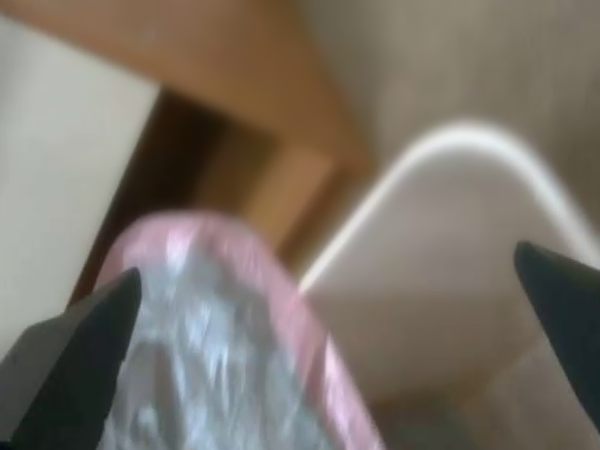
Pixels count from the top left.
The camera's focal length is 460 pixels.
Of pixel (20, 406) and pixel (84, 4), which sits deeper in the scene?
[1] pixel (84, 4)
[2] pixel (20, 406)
1
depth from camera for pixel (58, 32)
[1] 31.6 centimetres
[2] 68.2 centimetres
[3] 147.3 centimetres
1
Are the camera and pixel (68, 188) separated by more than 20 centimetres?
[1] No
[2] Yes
2
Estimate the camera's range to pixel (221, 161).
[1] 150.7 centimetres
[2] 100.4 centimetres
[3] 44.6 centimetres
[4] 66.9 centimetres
4
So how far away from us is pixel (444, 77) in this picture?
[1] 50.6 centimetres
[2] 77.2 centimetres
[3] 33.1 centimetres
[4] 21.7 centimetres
1
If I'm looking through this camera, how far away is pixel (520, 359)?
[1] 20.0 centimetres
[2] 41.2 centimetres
2
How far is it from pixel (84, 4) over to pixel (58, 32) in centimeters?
3.1 centimetres.
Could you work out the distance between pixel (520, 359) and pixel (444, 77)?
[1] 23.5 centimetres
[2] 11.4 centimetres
1
